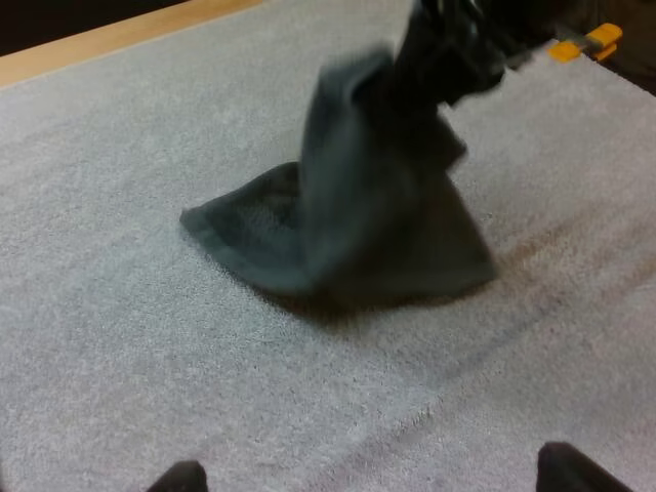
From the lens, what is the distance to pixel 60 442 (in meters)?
0.356

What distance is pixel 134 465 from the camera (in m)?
0.354

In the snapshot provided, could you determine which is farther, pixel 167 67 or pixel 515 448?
pixel 167 67

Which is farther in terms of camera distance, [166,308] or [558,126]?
[558,126]

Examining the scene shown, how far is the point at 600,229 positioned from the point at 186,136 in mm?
340

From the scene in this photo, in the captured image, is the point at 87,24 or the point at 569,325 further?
the point at 87,24

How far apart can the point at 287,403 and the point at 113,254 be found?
0.161 m

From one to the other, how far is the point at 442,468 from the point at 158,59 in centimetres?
41.8

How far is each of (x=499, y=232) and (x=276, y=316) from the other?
0.610ft

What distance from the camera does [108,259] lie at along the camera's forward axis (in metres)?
0.429

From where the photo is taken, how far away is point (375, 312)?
438 mm

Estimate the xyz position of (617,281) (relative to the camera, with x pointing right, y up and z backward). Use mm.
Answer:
(206, -18, -470)

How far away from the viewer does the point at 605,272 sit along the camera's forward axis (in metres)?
0.474

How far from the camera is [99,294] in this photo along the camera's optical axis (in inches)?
16.24

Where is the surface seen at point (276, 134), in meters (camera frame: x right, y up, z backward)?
(-0.055, 0.102, -0.519)

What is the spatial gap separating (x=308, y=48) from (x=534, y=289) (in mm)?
310

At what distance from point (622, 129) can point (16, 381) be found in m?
0.536

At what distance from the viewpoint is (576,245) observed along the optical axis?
484 millimetres

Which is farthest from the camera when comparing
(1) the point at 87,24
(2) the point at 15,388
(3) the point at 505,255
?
(1) the point at 87,24

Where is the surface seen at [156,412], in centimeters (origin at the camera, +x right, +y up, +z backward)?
(-11.0, -9.2, -37.1)

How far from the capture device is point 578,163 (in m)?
0.538

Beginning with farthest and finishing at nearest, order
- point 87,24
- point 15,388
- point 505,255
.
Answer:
point 87,24
point 505,255
point 15,388

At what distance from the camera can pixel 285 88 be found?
556 millimetres
